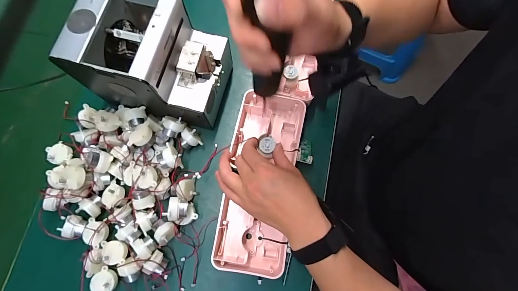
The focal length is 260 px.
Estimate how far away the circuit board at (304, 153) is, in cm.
40.4
